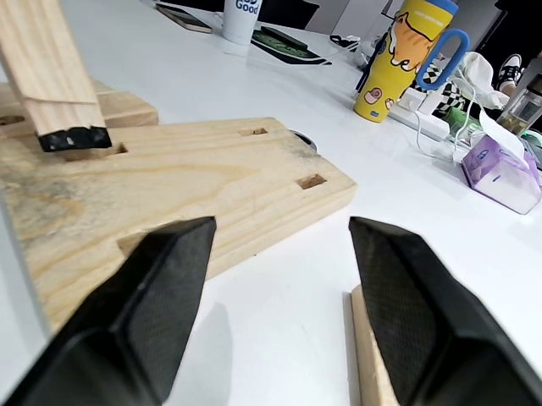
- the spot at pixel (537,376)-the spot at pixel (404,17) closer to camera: the spot at pixel (537,376)
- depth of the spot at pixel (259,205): 18.2 cm
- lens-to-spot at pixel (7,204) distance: 12.6 cm
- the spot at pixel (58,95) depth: 13.6 cm
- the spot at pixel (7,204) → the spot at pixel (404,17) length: 55.9 cm
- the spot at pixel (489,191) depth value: 41.9 cm
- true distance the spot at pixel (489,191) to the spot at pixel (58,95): 54.4 cm
